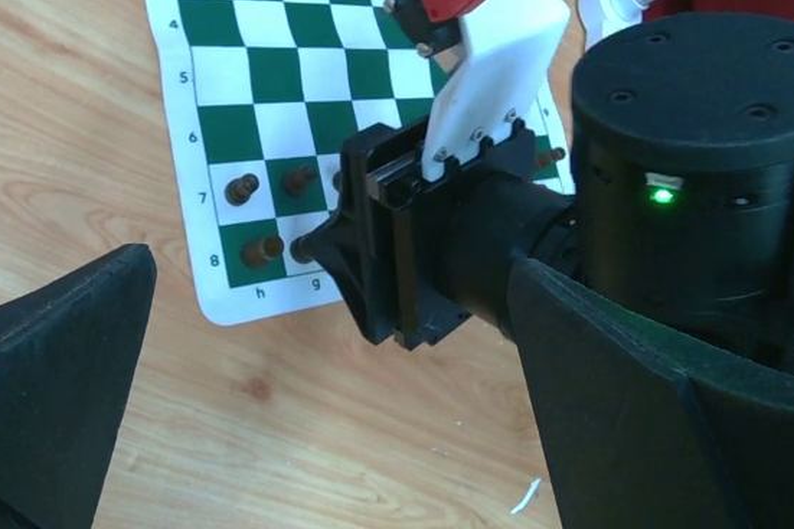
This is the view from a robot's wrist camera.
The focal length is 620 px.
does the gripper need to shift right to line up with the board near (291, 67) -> no
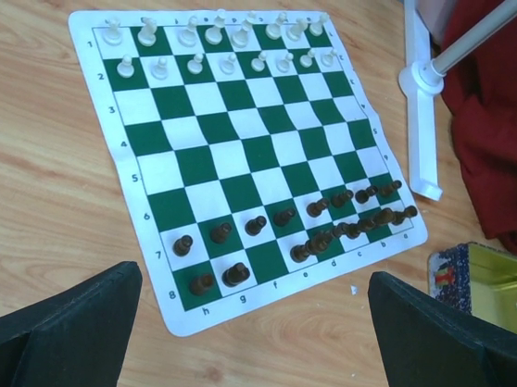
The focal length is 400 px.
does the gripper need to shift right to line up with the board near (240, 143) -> no
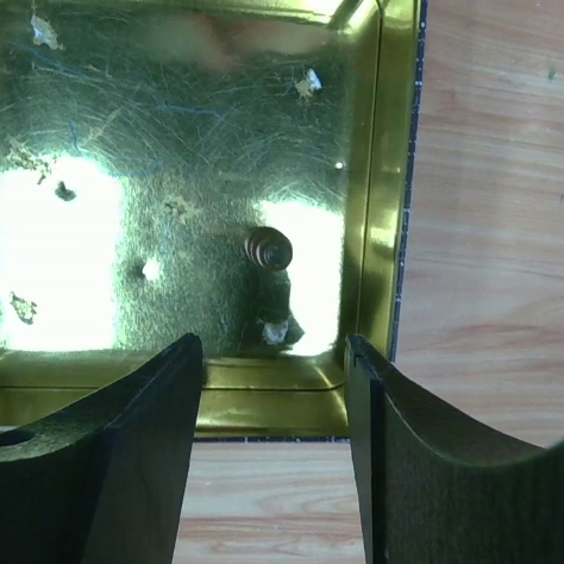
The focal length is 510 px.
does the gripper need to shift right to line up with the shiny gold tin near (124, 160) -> no
